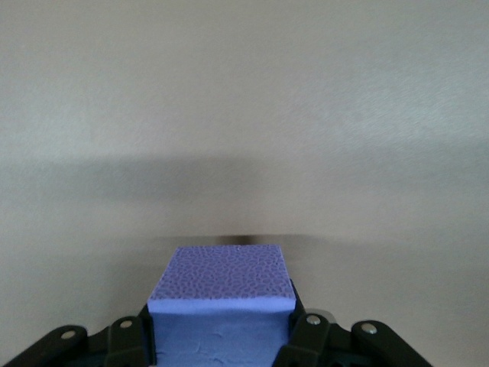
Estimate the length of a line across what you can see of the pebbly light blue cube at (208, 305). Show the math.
True size ≈ 5.9 cm
Edge pixels: (148, 305), (294, 305)
Size in pixels = 294 - 148 = 146 px
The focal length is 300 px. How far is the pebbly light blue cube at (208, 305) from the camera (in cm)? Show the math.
Distance from the camera = focal length × true size / size in pixels = 300 × 5.9 / 146 = 12.1 cm
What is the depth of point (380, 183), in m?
0.195
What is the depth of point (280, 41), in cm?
18.9
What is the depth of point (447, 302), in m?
0.201
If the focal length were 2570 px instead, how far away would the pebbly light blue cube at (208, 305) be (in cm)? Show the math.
Distance from the camera = focal length × true size / size in pixels = 2570 × 5.9 / 146 = 103.9 cm
